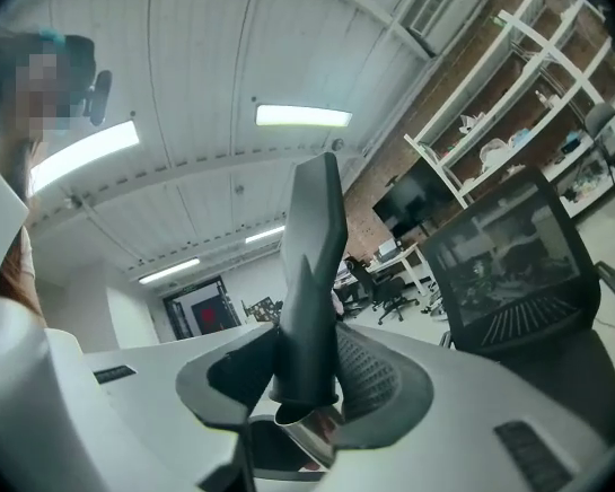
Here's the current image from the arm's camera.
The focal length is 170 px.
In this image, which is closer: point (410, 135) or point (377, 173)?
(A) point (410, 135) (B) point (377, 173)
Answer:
A
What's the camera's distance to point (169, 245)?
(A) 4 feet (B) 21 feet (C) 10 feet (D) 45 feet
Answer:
C
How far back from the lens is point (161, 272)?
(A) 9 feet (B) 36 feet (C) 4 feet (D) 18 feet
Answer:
A
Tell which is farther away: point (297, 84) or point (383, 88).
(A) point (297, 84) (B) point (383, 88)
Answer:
B
